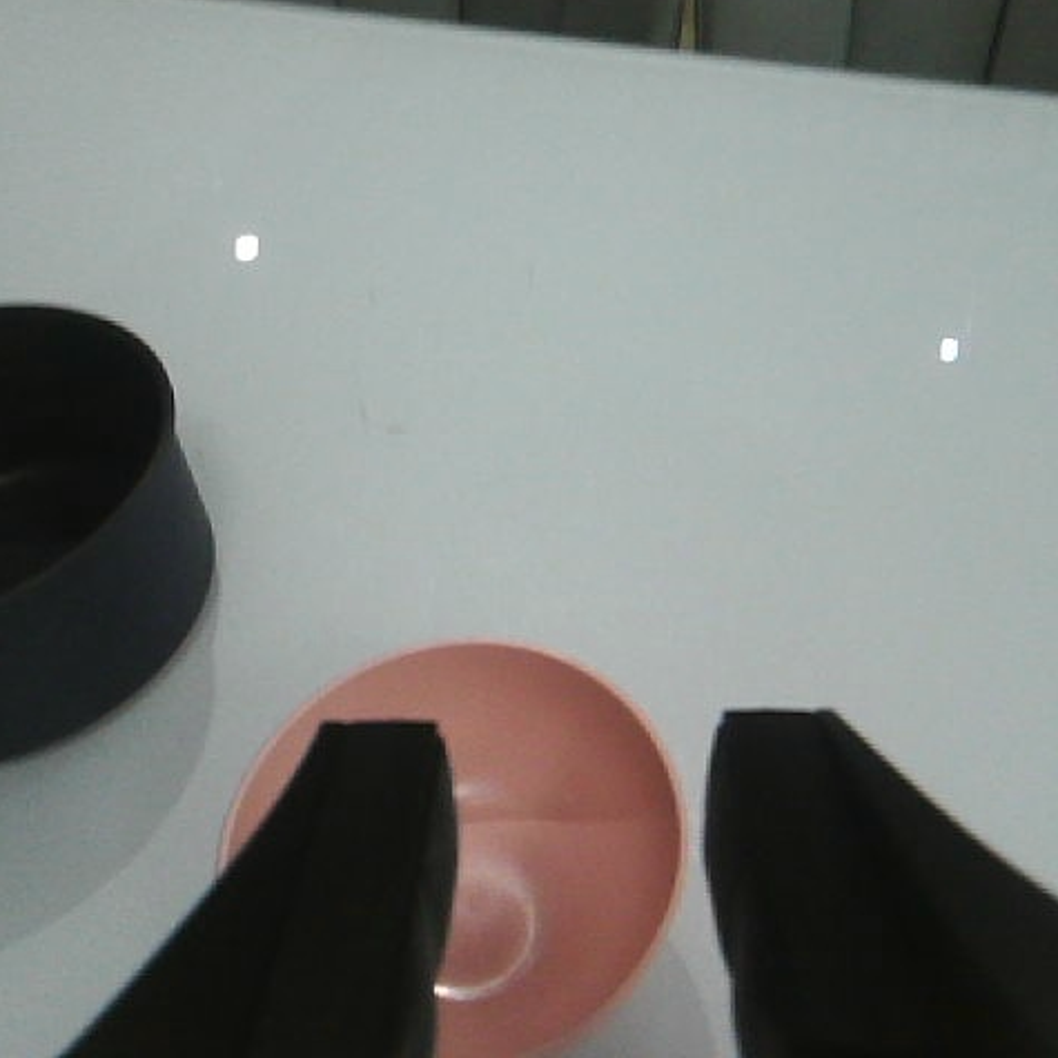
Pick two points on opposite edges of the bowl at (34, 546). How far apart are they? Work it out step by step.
True size ≈ 18.2 cm
Opposite edges: (31, 308), (31, 749)
Size in the image = 749 − 308 = 441 px
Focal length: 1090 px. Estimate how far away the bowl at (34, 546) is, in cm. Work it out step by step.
Distance = focal length × true size ÷ size in the image = 1090 × 18.2 ÷ 441 = 45.0 cm
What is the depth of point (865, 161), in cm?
68.5
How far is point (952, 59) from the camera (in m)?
0.987
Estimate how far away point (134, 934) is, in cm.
36.3
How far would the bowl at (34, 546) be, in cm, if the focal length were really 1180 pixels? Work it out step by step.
Distance = focal length × true size ÷ size in the image = 1180 × 18.2 ÷ 441 = 48.7 cm
